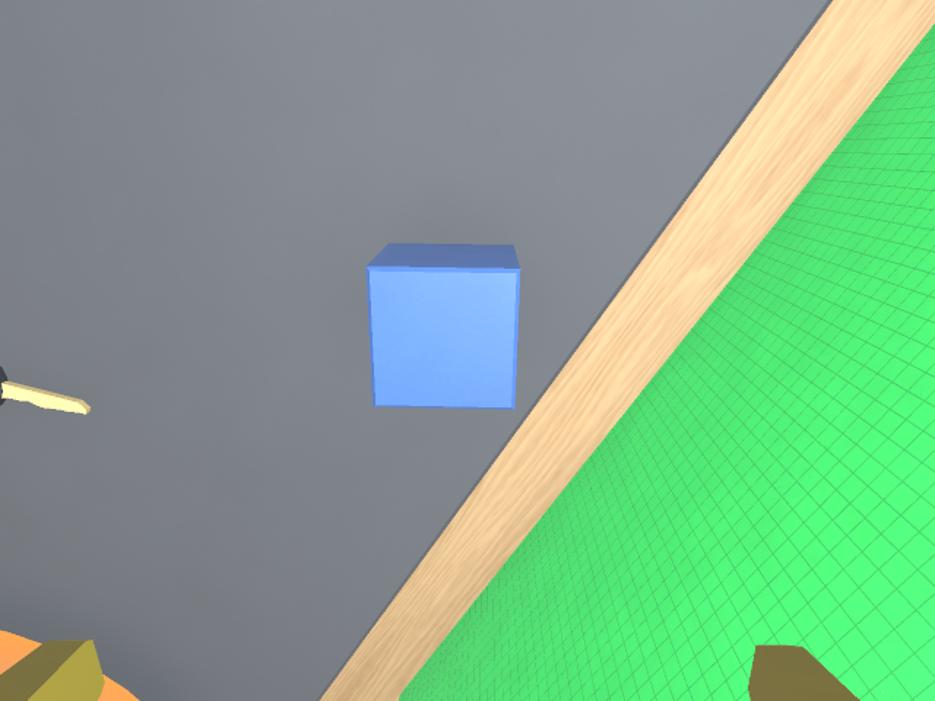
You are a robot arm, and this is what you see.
If the hand keeps moving straight where it points, how far until the fingertips are level with the key? Report lengths in cm. Round it. Tell me briefly.
Answer: 12 centimetres more.
Relative to where the hand is now, is the point at 497,449 left or right? Tell me briefly.
Answer: right
Work out how far left or right the key is from the claw. Report lengths in cm. Round it. Tell me briefly.
Answer: It's 15 centimetres left.
